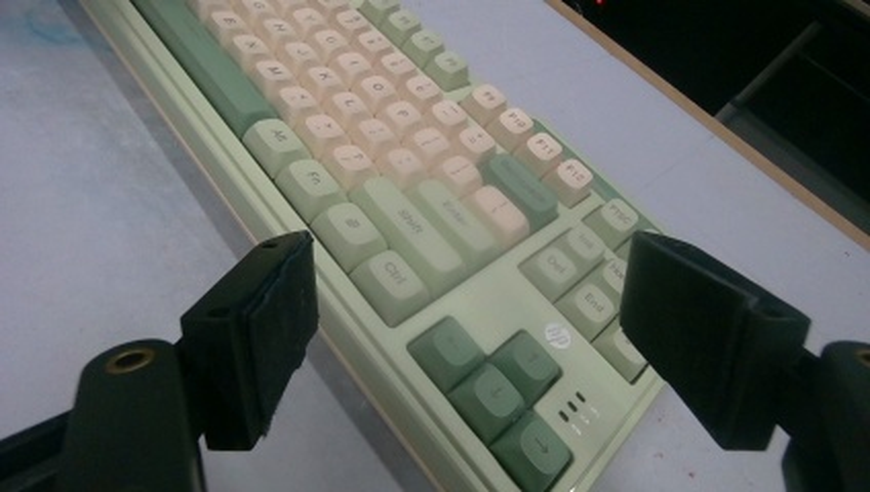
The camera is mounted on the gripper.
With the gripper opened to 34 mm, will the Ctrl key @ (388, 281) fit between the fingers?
Yep
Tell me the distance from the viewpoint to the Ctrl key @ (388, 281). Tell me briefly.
The camera sees the Ctrl key @ (388, 281) at a depth of 143 mm.
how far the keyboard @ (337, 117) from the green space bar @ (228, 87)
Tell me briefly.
The keyboard @ (337, 117) and the green space bar @ (228, 87) sit about 43 mm from each other.
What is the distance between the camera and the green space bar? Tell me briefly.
The depth of the green space bar is 173 mm.
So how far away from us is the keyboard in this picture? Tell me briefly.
The keyboard lies at roughly 186 mm from the camera.
